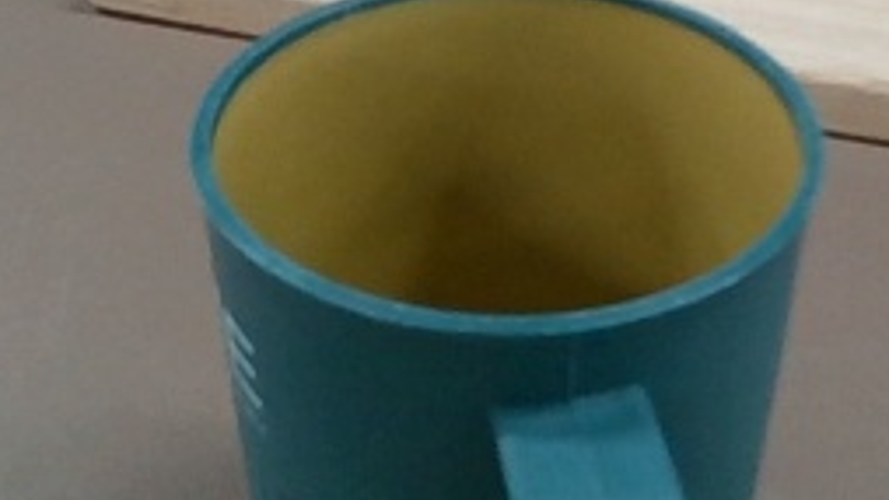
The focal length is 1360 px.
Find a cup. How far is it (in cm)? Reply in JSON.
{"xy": [509, 204], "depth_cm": 22.7}
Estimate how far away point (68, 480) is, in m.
0.25
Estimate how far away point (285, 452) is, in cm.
17.1
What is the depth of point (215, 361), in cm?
27.9
